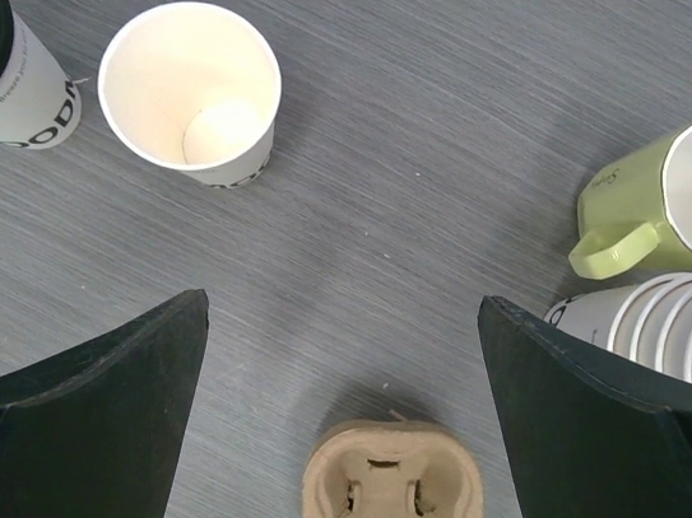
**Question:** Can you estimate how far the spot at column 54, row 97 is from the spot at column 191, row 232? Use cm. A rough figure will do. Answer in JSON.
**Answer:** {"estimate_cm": 12}

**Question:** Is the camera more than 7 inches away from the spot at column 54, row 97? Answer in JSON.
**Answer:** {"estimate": true}

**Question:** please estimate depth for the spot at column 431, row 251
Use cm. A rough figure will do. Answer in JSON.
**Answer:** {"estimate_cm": 36}

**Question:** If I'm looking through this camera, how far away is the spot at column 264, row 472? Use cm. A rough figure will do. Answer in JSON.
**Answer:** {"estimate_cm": 34}

